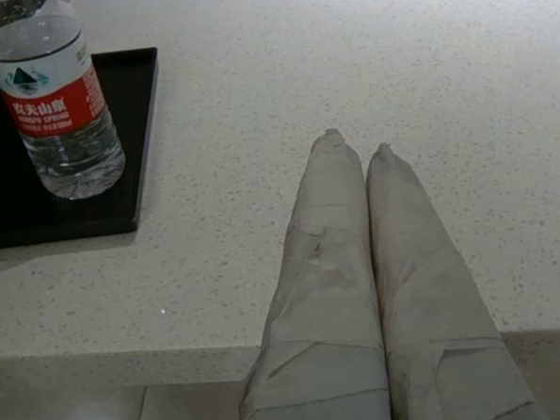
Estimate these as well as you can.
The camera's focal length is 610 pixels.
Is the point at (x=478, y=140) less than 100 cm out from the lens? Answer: yes
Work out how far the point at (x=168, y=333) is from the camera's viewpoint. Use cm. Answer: 36.4 cm
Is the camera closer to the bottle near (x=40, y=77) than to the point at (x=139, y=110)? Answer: yes
